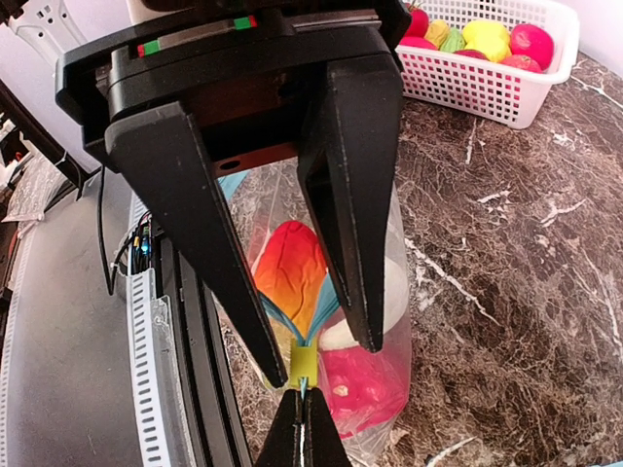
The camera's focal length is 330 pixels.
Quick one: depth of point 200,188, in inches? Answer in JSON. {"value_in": 2.7}
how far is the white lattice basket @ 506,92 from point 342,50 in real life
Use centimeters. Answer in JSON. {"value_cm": 32.8}
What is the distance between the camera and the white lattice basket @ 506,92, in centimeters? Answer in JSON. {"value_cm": 29.4}
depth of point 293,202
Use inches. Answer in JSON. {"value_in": 15.4}
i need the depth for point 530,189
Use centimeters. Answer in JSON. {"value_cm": 29.8}
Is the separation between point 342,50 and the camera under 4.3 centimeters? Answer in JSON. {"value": false}
